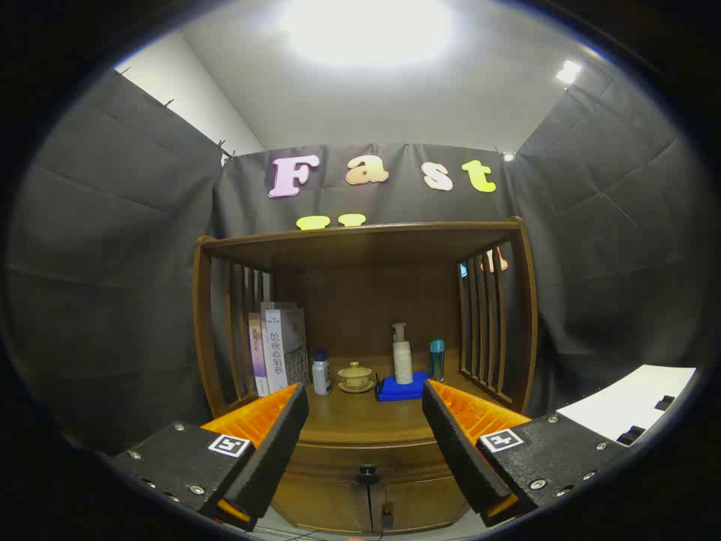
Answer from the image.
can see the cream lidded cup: yep
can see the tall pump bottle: yep
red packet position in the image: red packet not found
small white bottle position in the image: <321, 373>
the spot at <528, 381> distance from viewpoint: 28.1 cm
